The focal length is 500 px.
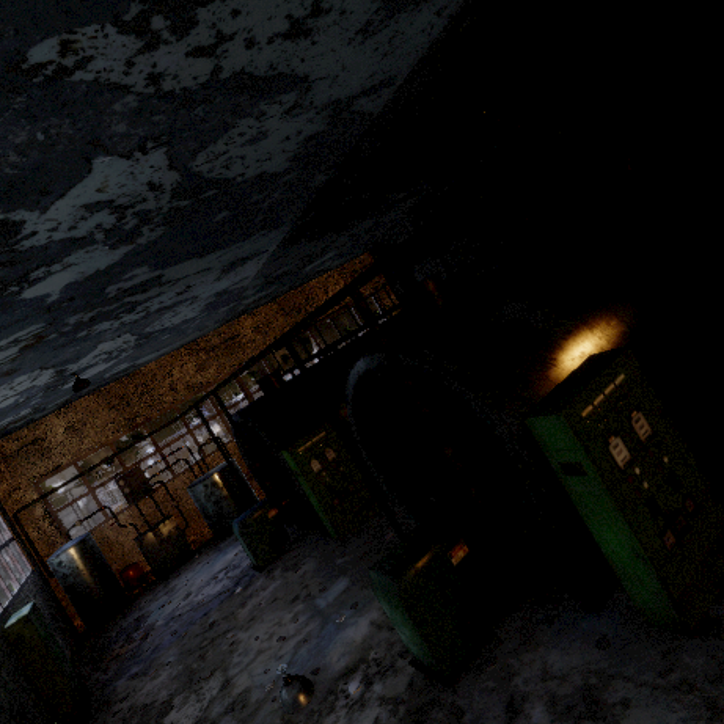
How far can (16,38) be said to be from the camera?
3116 mm

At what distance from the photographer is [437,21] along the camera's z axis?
6.27 metres

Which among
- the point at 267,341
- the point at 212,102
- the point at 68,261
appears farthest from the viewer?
the point at 267,341

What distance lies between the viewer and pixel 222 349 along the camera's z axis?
67.3 feet

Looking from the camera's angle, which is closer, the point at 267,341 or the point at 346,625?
the point at 346,625

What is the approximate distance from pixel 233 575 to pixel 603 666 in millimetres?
10600

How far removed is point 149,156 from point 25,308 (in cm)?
372

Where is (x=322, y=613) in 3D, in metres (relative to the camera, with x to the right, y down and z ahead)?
(-0.72, 4.46, 9.14)

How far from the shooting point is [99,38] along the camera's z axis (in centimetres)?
350

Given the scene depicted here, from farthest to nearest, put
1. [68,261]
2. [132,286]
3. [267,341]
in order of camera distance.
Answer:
[267,341], [132,286], [68,261]

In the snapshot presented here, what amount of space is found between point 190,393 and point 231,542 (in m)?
6.05

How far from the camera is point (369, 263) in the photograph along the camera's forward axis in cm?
2475

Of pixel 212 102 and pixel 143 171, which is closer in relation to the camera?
pixel 212 102

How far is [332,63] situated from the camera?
18.9ft

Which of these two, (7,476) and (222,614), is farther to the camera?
(7,476)

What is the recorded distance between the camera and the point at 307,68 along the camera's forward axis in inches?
218

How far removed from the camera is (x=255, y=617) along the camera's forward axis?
411 inches

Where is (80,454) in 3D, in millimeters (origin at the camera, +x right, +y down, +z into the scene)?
(-9992, 3270, 17424)

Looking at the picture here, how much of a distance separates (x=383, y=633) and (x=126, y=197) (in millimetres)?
7017

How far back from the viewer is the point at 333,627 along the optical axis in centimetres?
851

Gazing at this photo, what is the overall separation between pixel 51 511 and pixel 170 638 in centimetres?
789

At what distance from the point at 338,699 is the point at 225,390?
167 ft

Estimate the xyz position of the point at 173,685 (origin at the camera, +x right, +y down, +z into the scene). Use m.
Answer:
(-3.60, 6.13, 9.62)
